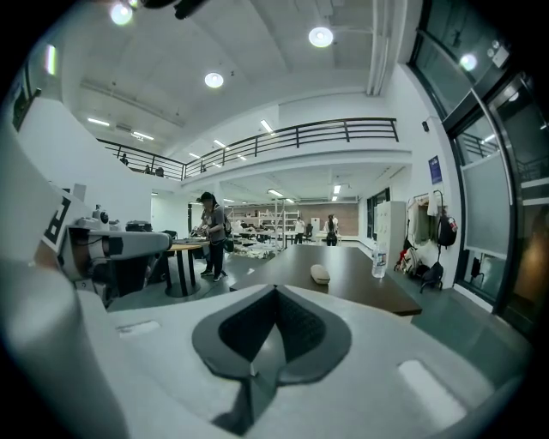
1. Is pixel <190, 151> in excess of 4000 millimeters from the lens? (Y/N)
Y.
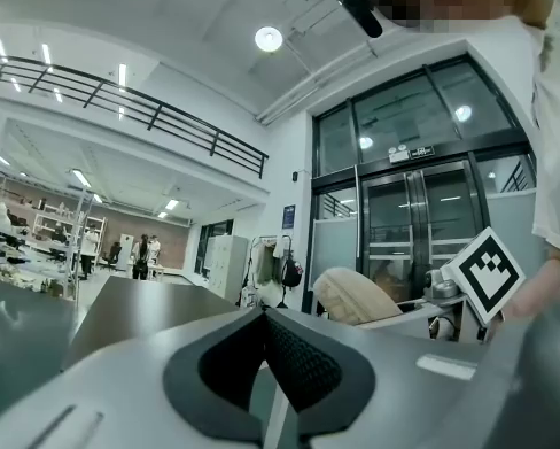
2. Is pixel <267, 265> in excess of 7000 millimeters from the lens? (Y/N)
N.
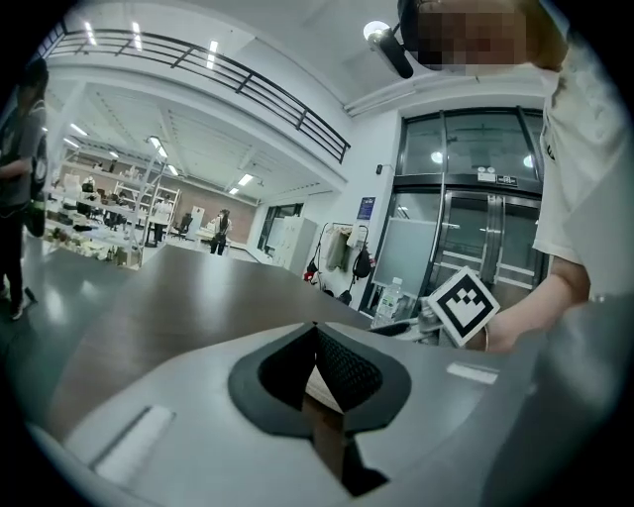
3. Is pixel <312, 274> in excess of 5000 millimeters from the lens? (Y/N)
N.
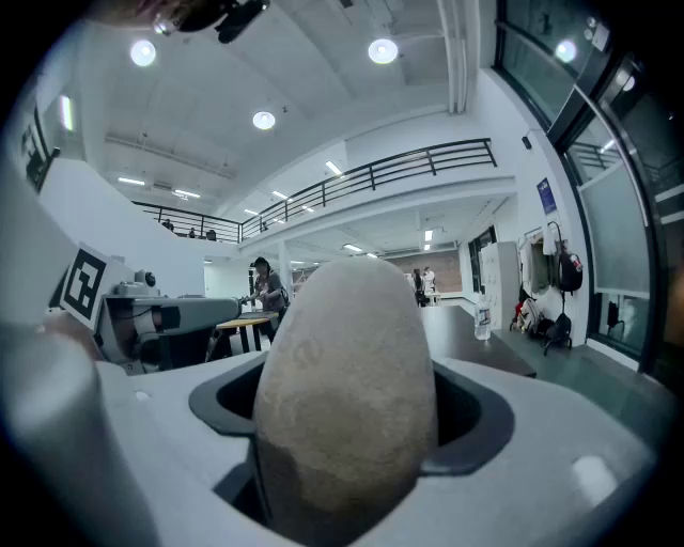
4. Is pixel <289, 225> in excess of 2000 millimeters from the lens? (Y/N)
Y.
